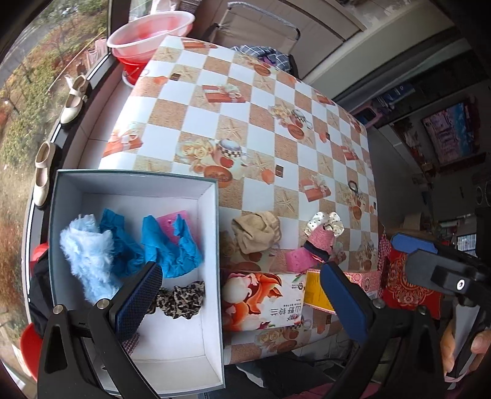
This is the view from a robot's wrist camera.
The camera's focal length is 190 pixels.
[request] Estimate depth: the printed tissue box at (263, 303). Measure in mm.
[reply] That's 247 millimetres.
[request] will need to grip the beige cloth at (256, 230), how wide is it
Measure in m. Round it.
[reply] I'd put it at 0.07 metres.
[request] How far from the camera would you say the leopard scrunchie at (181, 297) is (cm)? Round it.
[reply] It's about 21 centimetres away.
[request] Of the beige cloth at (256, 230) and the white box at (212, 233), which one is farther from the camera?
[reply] The beige cloth is the farther one.
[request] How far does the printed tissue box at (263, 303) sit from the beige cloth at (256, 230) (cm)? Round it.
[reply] approx 11 centimetres
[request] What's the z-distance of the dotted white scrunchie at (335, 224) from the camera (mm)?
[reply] Roughly 362 millimetres.
